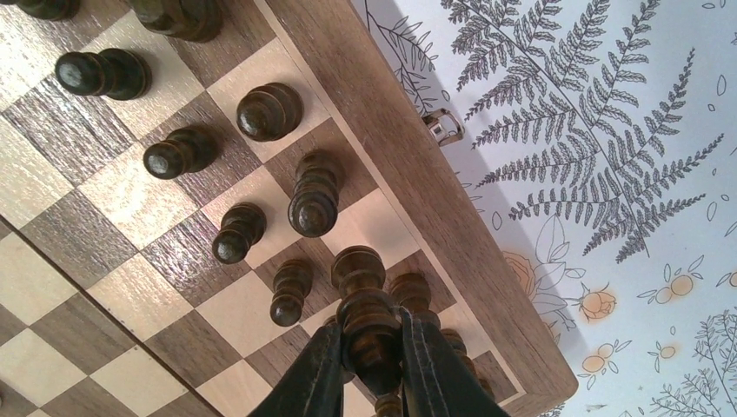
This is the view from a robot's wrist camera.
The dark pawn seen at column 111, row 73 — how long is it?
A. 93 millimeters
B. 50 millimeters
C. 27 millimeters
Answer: C
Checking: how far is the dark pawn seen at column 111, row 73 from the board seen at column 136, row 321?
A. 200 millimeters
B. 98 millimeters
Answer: B
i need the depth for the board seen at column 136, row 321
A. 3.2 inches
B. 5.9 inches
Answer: B
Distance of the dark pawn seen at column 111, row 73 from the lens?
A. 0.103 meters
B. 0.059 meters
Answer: A
